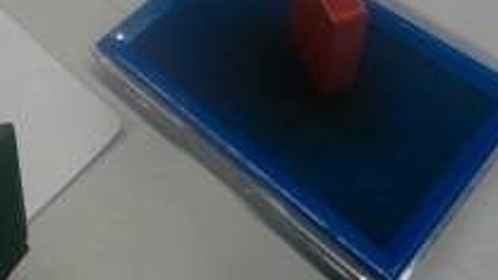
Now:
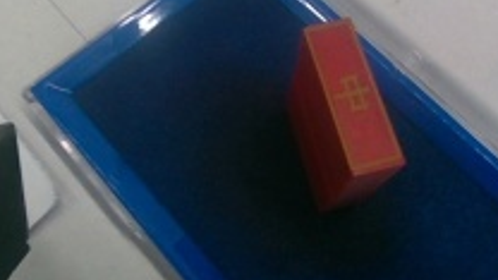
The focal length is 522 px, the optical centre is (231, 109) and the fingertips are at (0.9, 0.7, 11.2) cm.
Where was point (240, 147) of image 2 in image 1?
[258, 64]
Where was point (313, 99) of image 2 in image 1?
out of view
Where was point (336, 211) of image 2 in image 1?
[335, 97]
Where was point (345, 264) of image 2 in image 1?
[348, 132]
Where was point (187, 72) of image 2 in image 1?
[212, 21]
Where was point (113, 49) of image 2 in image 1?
[155, 12]
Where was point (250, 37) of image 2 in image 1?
out of view
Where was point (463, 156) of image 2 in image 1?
[424, 49]
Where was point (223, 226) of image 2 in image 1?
[253, 117]
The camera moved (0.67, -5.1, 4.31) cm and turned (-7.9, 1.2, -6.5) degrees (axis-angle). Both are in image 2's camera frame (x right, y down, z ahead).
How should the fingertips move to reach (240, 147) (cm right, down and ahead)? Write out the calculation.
Match in image 1: (258, 64)
Lens distortion: small
With the camera's turn undone = (258, 64) rotated by (7.9, -1.2, 6.5) degrees = (257, -7)
Parallax in y = -7 - 147 = -154 px
Pixels from centre = -7 - 109 = -116 px
Depth = (focal length · move down - pixels from centre · move ahead) / parallax = (522 · (-5.1) - (-116) · 4.31) / (-154) = (-2662.2 - (-499.96)) / (-154) = -2162.24 / (-154) = 14.0 cm
Right of the camera = (x - centre x) · depth / focal length = (240 - 231) · 14.0 / 522 = 0.2 cm
Down from the camera = (y - centre y) · depth / focal length = (147 - 109) · 14.0 / 522 = 1.0 cm
Offset = (right, down, depth) - fingertips = (0.2, 1.0, 14.0) - (0.9, 0.7, 11.2) = (-0.7, 0.3, 2.8) cm
Would the fingertips close on that exact spot? no
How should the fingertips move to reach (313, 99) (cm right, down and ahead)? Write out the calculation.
Match in image 1: out of view, so can't triangulate
Depth ≈ 11.0 cm
Right of the camera = (x - centre x) · depth / focal length = (313 - 231) · 11.0 / 522 = 1.7 cm
Down from the camera = (y - centre y) · depth / focal length = (99 - 109) · 11.0 / 522 = -0.2 cm
Offset = (right, down, depth) - fingertips = (1.7, -0.2, 11.0) - (0.9, 0.7, 11.2) = (0.8, -0.9, -0.2) cm
Would the fingertips close on that exact spot? yes
